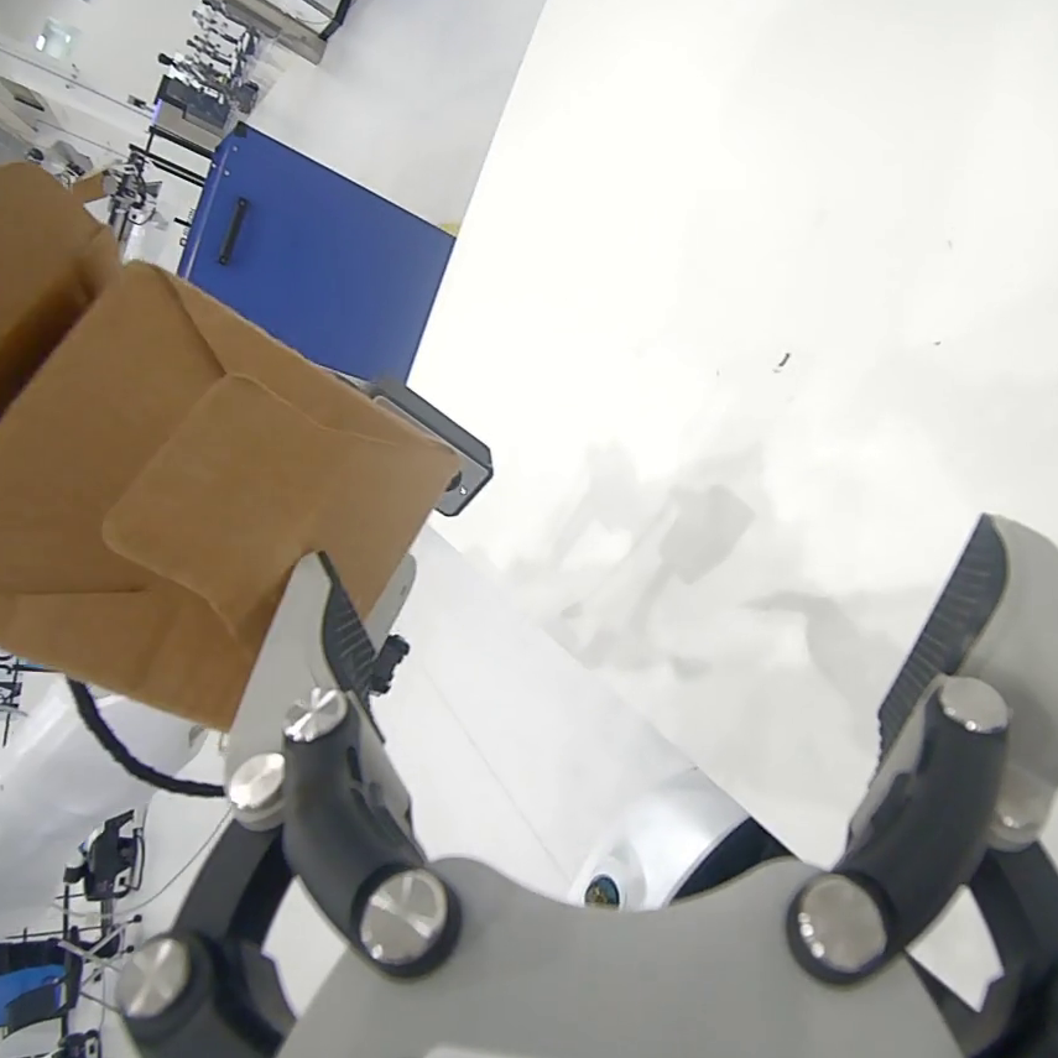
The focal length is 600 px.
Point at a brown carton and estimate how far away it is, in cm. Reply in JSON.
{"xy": [121, 533], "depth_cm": 11.4}
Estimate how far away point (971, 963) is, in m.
0.202
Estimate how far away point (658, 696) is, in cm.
32.1
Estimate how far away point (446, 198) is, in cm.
250.2
